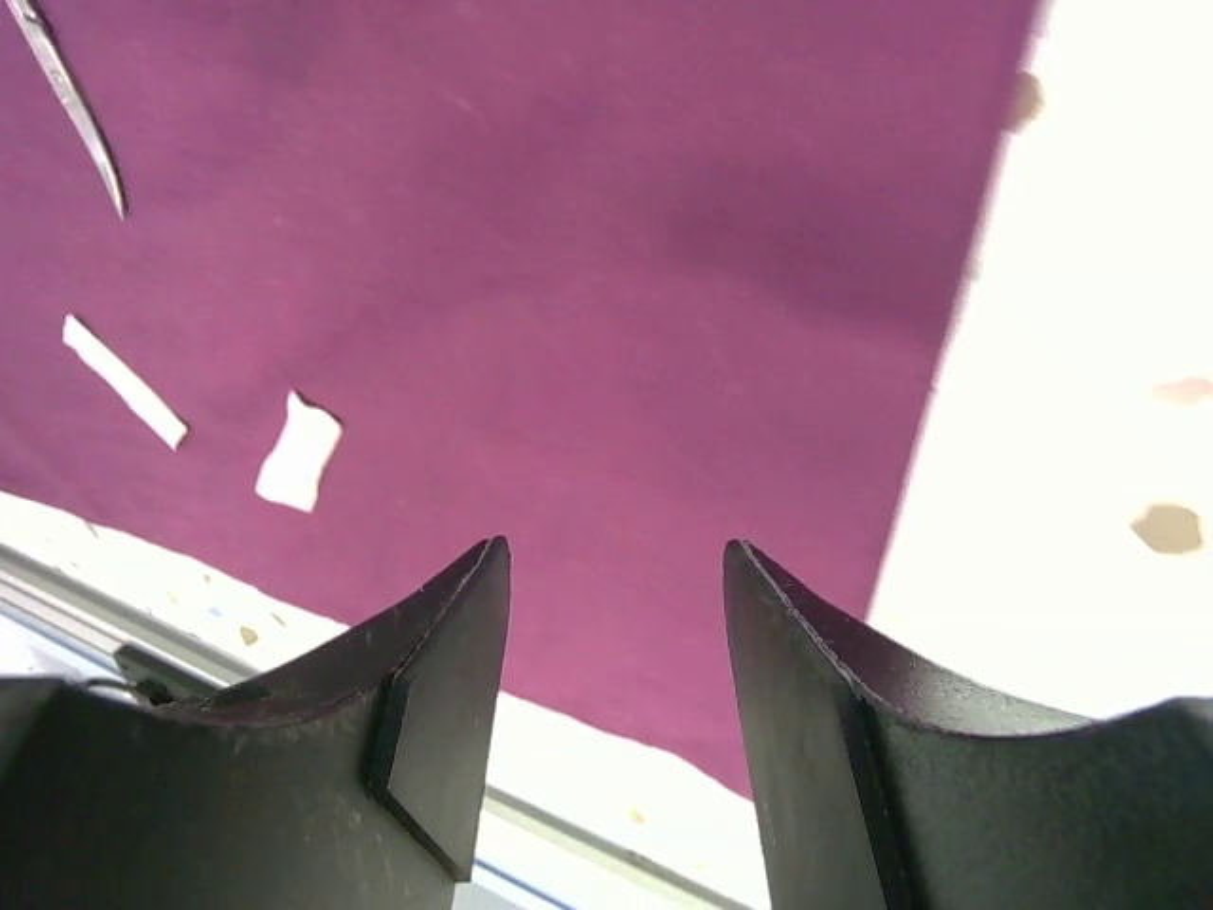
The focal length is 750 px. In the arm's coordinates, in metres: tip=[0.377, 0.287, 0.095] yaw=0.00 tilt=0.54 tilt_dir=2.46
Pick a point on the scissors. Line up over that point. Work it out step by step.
Scissors: pixel (48, 57)
Spot straight below the gripper: (737, 394)
Gap right in the picture ≈ -0.249 m
Gap up in the picture ≈ 0.081 m
Picture right, in the arm's axes = (cos(yaw), sin(yaw)) = (cos(0.00), sin(0.00)) = (1.000, 0.000)
Picture up, in the arm's axes = (-sin(yaw), cos(yaw)) = (0.000, 1.000)
Move = gap right × picture right + gap up × picture up = -0.249 × (1.000, 0.000) + 0.081 × (0.000, 1.000) = (-0.249, 0.081) m
New position = tip + move = (0.377, 0.287) + (-0.249, 0.081) = (0.128, 0.368) m
Distance to move = √((-0.249)² + 0.081²) = 0.262 m
Lined up already (within 0.02 m)? 0.262 ≥ 0.02, so no
